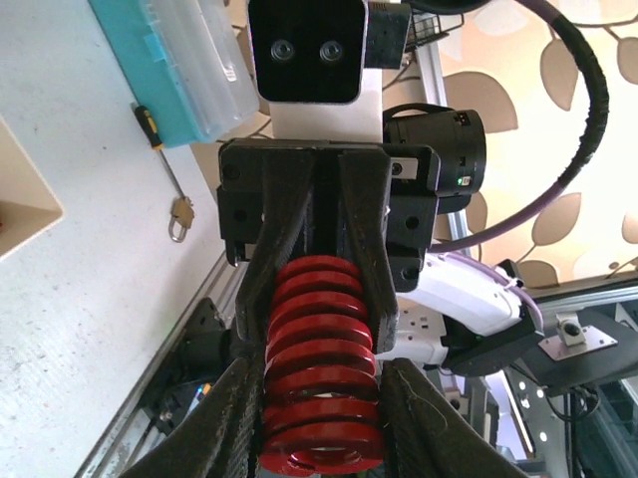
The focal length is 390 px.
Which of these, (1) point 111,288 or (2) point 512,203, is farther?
(2) point 512,203

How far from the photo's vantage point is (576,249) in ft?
2.36

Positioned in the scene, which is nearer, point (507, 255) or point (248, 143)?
point (248, 143)

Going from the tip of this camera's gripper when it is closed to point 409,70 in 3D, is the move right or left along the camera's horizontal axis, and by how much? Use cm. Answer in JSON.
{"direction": "right", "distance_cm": 13.3}

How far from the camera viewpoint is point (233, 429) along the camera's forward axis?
63mm

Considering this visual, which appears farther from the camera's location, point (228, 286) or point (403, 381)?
point (228, 286)

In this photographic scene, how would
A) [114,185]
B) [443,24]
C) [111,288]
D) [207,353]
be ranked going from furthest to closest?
[443,24] → [207,353] → [114,185] → [111,288]

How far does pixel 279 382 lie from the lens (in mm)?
88

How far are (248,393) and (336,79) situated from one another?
113 mm

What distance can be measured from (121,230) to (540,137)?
0.64 meters

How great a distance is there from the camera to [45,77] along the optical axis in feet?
1.32

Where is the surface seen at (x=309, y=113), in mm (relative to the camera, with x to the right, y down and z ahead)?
(-7, -54, 161)

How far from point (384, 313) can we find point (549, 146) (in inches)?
26.06

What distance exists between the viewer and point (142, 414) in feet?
1.41

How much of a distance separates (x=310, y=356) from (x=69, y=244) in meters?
0.39

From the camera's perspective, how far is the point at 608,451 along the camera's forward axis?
2.54m

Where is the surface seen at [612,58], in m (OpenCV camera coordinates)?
(0.427, -0.276, 0.570)

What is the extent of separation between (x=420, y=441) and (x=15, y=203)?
0.36 m

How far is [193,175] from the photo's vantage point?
2.105ft

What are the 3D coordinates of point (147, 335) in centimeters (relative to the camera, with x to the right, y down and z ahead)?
(-21.5, 11.0, 46.5)

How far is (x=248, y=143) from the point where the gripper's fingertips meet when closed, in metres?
0.10

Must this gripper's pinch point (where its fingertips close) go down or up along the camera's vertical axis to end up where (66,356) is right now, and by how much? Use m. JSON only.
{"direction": "down", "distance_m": 0.072}

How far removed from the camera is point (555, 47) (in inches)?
22.48

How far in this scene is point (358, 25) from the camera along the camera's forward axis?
0.13m

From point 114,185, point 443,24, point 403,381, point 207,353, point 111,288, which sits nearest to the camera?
point 403,381

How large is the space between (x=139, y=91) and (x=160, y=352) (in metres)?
0.35

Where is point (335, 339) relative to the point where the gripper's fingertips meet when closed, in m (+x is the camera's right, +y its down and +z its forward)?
(0.002, -0.009, 0.006)
